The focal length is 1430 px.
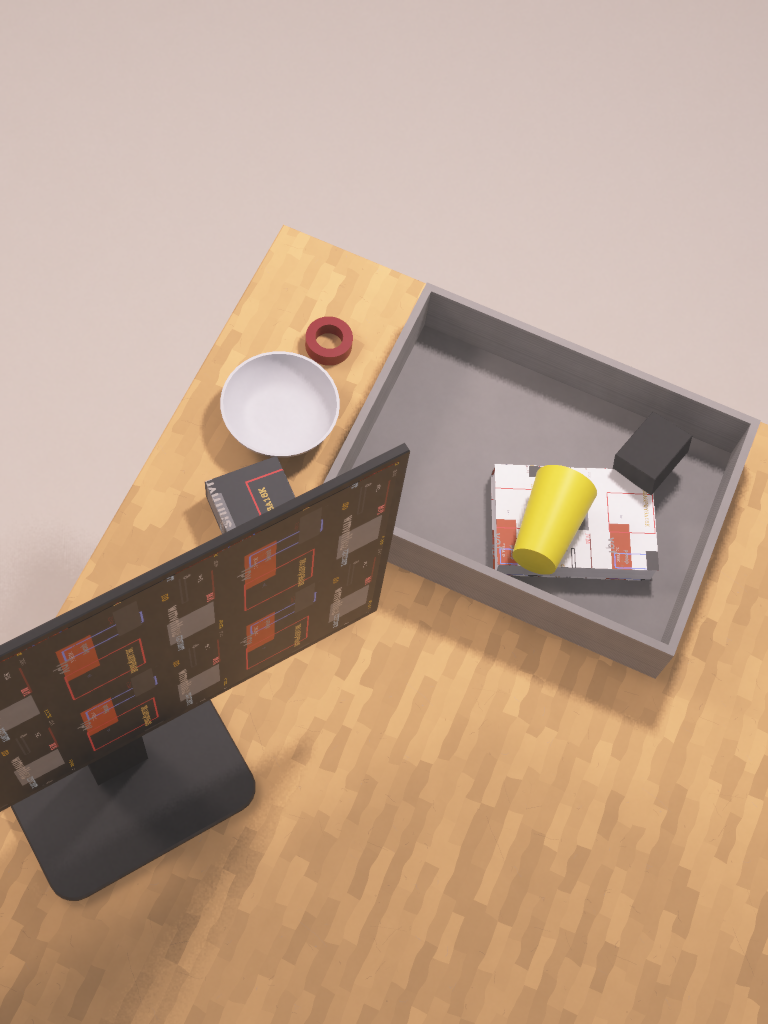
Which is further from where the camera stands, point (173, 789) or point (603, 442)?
point (603, 442)

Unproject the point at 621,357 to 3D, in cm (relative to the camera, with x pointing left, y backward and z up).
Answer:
(-43.8, -263.5, 28.5)

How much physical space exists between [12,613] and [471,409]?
1044 mm

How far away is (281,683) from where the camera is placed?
4.854 ft

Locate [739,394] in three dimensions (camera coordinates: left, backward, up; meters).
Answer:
(-0.652, -2.622, 0.215)

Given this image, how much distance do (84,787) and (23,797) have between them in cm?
13.3

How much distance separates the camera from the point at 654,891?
4.661 feet

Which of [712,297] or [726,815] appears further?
[712,297]

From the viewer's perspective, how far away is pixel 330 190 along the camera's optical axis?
2.74m

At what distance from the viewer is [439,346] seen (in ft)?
5.44

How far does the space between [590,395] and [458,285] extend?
3.510ft

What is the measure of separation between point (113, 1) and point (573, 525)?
1.90m

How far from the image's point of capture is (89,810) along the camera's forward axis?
1.40 meters

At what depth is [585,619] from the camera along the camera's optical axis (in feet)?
4.79

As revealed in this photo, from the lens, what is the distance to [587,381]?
1.63 meters

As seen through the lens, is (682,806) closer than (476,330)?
Yes

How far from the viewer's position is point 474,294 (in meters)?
2.67
